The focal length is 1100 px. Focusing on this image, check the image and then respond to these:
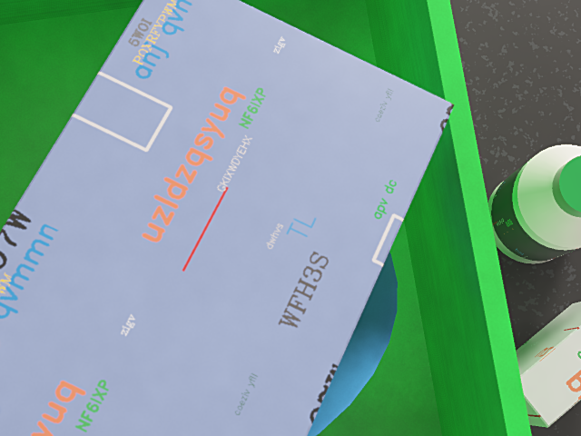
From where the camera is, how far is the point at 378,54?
2.139 ft

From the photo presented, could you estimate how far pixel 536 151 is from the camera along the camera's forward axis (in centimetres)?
66.2

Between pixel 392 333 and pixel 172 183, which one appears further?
pixel 392 333

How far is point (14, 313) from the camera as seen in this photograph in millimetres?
394

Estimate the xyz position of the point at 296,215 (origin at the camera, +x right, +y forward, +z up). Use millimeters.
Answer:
(2, 424, 1)

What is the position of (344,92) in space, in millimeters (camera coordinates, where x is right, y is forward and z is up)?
(22, 447, 51)

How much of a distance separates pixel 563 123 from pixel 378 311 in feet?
0.672

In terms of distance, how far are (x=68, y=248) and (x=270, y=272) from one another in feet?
0.246

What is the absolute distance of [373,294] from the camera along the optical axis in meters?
0.550

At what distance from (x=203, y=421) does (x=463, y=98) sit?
19.3cm

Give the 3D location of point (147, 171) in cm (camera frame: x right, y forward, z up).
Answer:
(-5.5, 42.2, 1.8)

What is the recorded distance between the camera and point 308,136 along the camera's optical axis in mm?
437

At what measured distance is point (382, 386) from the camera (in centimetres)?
63.4

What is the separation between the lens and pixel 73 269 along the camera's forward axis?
404 mm

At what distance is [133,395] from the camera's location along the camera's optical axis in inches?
15.37

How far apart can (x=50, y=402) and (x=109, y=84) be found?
12.6 cm

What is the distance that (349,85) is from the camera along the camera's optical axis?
448 millimetres

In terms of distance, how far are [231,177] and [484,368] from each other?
154mm

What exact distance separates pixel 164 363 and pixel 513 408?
0.530ft
